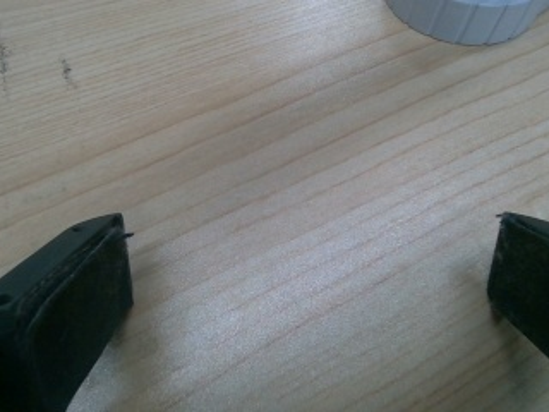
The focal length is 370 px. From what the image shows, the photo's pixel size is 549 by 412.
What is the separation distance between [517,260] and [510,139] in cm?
5.7

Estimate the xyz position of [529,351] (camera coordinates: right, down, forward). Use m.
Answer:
(0.062, 0.035, 0.091)

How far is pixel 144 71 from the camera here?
0.13m

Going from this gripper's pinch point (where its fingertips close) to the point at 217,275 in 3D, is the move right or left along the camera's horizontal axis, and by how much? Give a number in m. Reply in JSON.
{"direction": "left", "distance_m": 0.023}

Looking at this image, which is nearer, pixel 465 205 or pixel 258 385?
pixel 258 385

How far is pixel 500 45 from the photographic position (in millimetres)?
138

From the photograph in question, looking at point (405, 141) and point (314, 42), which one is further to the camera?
point (314, 42)

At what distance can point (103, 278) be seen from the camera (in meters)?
0.07

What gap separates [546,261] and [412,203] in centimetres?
4.0

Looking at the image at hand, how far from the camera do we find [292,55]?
135 millimetres

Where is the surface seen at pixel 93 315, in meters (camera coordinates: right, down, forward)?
(-0.035, 0.021, 0.071)

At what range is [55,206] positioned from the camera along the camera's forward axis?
0.11 m

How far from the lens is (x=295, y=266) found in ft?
0.33

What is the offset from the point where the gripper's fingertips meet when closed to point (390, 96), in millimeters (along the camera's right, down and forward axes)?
(31, -44, 12)

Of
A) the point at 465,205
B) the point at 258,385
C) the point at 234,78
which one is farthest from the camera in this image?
the point at 234,78

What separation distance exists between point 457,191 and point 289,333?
0.211ft

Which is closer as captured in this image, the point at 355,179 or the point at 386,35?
the point at 355,179

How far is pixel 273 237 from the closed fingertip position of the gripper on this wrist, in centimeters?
1.3

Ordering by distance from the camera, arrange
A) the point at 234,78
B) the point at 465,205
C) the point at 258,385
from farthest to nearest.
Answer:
the point at 234,78
the point at 465,205
the point at 258,385

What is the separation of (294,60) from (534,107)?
8.2 cm

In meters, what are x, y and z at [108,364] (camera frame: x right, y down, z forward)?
(-0.040, 0.038, 0.089)

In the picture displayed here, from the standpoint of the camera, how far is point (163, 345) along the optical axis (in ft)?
0.30

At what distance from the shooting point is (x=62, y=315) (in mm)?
62

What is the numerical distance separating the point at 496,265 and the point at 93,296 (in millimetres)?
85

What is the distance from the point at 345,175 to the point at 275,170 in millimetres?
21

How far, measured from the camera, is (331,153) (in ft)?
0.38

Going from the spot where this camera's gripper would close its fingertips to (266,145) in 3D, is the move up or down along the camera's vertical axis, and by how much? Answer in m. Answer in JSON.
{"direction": "up", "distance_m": 0.027}
